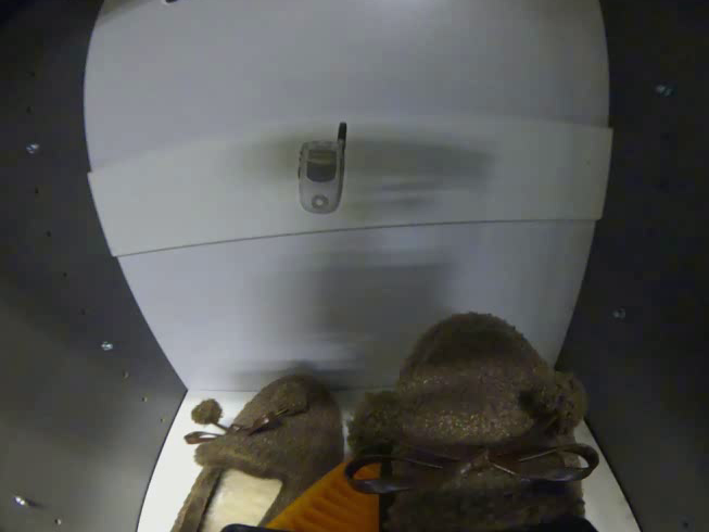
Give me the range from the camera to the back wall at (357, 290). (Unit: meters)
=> Somewhere near 0.231 m.
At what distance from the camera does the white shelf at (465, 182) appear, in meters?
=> Around 0.191 m.
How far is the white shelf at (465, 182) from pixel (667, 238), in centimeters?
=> 11.7 cm
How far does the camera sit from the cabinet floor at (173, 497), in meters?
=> The camera is 0.180 m from the cabinet floor at (173, 497).
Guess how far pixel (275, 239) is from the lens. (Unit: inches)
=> Estimated at 8.5 in.
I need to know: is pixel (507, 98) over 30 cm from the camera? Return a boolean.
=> False
